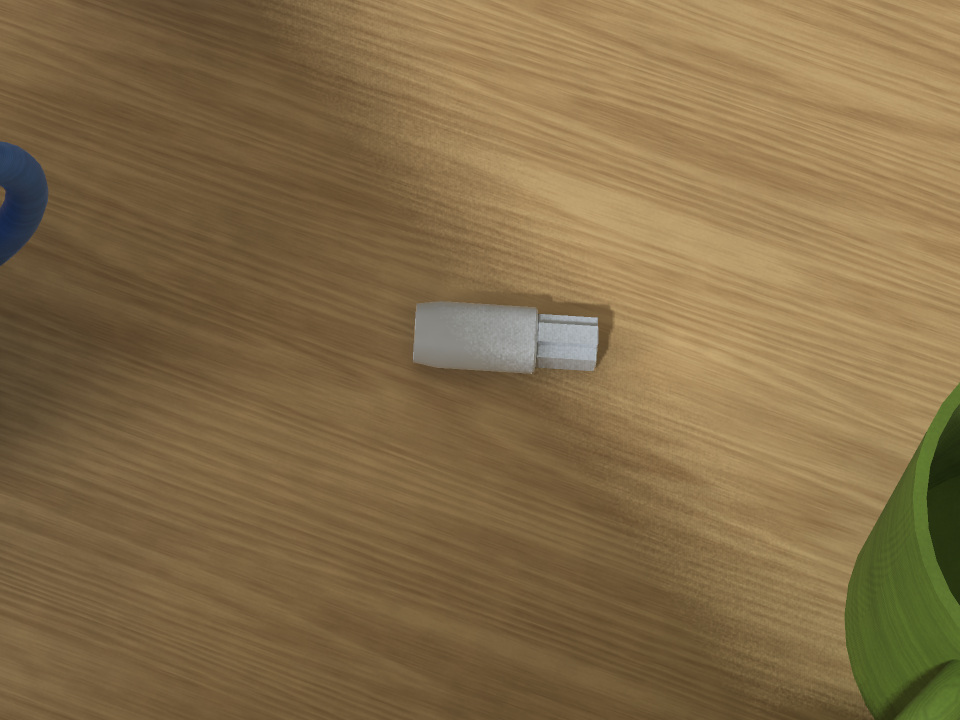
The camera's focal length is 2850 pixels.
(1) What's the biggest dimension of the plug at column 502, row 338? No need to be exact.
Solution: 2 inches
